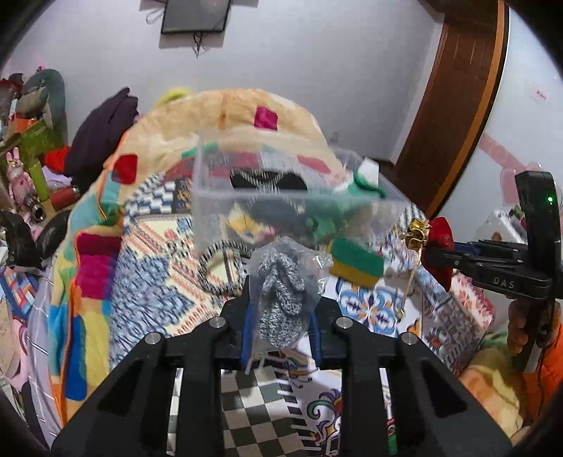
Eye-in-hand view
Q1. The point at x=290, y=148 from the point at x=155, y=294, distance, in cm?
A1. 55.7

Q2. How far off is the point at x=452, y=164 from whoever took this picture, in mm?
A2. 1424

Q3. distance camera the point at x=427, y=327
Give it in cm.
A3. 19.2

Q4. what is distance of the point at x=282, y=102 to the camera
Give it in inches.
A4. 28.2

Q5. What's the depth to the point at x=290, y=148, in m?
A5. 0.615

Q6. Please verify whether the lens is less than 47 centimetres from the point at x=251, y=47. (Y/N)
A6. N

